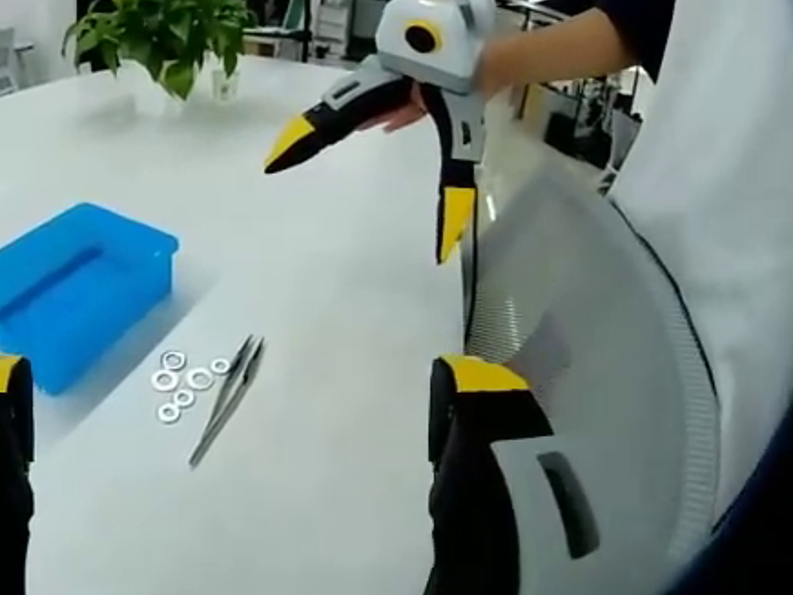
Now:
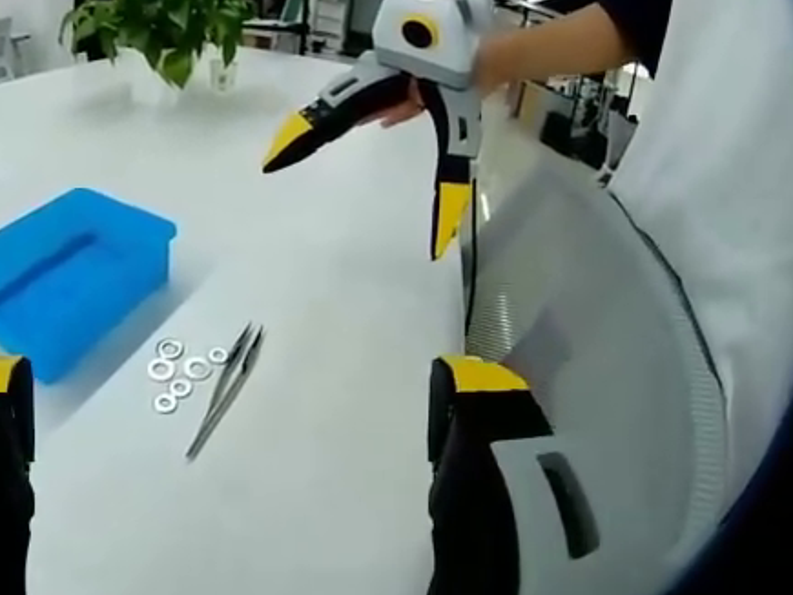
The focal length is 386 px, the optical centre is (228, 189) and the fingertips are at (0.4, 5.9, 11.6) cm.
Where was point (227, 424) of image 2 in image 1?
[229, 432]
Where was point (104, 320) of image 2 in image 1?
[109, 332]
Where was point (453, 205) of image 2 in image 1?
[457, 209]
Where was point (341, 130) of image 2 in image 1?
[344, 133]
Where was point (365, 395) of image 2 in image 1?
[366, 403]
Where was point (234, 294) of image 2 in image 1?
[236, 306]
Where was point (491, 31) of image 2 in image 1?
[493, 36]
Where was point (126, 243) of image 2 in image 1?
[131, 256]
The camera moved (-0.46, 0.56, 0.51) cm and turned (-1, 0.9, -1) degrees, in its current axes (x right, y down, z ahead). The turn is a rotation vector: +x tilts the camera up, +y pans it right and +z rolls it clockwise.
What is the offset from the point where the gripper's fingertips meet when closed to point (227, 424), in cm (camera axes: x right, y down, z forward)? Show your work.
Same point in image 1: (229, 432)
Lens distortion: too large to triangulate
Estimated depth ~ 20.8 cm
Right of the camera ~ -0.1 cm
Down from the camera ~ 14.6 cm
Offset = (right, down, depth) - fingertips = (-0.1, 14.6, 20.8) - (0.4, 5.9, 11.6) = (-0.5, 8.7, 9.2) cm
Between the fingers? no
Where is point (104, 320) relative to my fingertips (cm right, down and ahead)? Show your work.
Same point in image 1: (109, 332)
Lens distortion: too large to triangulate
Estimated depth ~ 25.9 cm
Right of the camera ~ -9.0 cm
Down from the camera ~ 9.5 cm
Offset = (right, down, depth) - fingertips = (-9.0, 9.5, 25.9) - (0.4, 5.9, 11.6) = (-9.4, 3.6, 14.3) cm
Between the fingers? no
